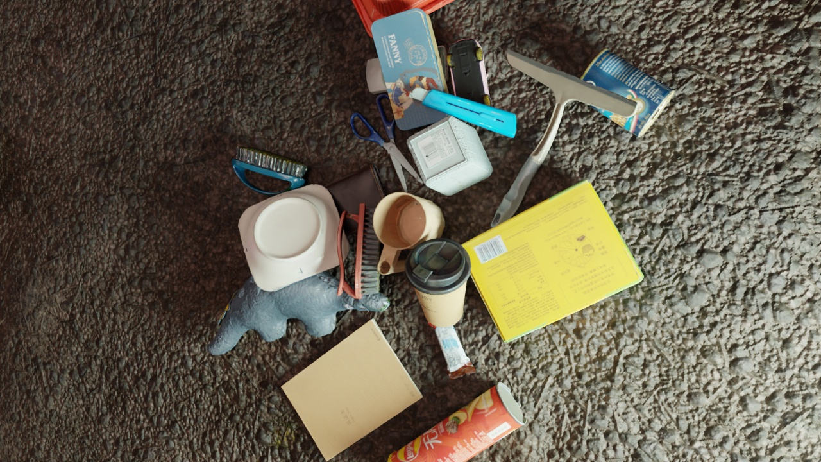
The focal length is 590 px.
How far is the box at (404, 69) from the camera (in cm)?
89.7
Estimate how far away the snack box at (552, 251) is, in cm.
84.2
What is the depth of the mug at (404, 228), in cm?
89.9
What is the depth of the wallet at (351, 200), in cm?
98.0
